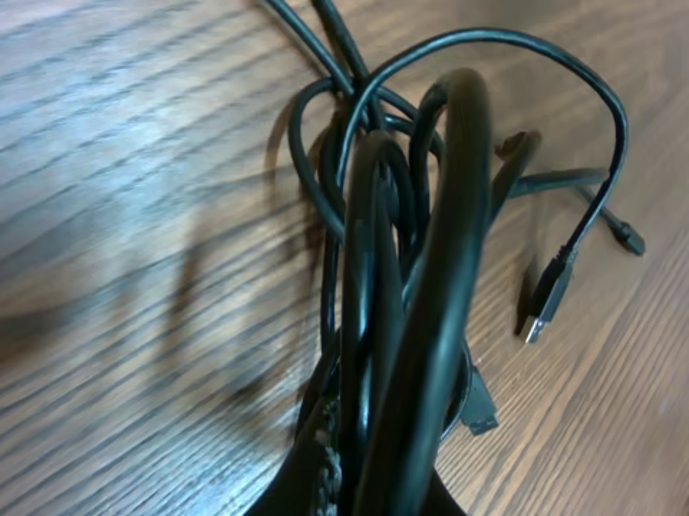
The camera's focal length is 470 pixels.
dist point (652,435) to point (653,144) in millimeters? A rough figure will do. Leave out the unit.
190
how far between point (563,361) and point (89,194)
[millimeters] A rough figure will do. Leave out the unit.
223
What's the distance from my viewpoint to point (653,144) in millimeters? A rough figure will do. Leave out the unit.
285
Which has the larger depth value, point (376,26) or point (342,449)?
point (376,26)
